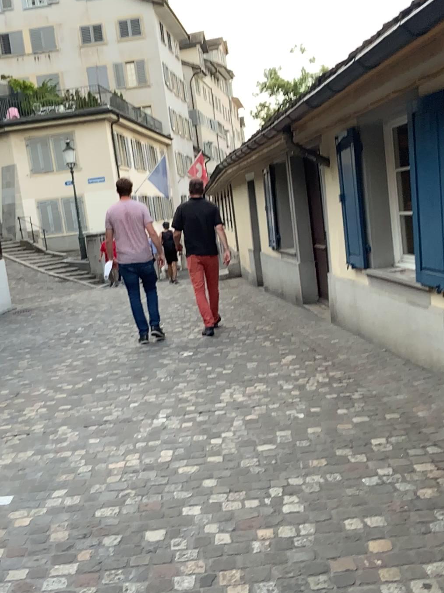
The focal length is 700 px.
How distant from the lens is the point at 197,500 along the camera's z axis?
132 inches

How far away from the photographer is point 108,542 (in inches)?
119

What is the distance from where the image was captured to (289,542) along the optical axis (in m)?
2.84

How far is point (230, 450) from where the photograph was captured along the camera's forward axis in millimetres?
3942

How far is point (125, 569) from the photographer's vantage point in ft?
9.14

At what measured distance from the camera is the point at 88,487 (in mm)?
3649

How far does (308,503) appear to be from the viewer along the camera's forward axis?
3.17 meters

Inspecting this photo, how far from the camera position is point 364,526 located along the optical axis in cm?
291

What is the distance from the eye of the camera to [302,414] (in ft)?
14.6
